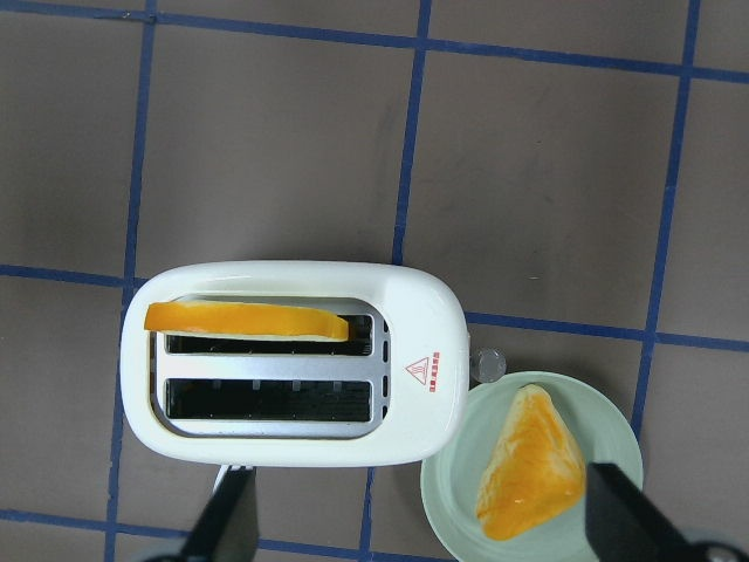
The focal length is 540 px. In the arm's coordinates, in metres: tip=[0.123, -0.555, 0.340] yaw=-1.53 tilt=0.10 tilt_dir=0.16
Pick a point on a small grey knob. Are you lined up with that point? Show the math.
Small grey knob: at (487, 362)
Spot straight below the gripper: (400, 369)
Offset right in the image ≈ 0.058 m
Offset up in the image ≈ 0.000 m
Image right, in the arm's axes = (cos(yaw), sin(yaw)) = (cos(-1.53), sin(-1.53)) = (0.041, -0.999)
Image up, in the arm's axes = (-sin(yaw), cos(yaw)) = (0.999, 0.041)
Move = offset right · image right + offset up · image up = 0.058 · (0.041, -0.999) + 0.000 · (0.999, 0.041) = (0.002, -0.058) m
Goal = tip + move = (0.123, -0.555) + (0.002, -0.058) = (0.125, -0.613) m
Distance to move = √(0.002² + (-0.058)²) = 0.058 m
Lined up (within 0.02 m)? 0.058 ≥ 0.02, so no
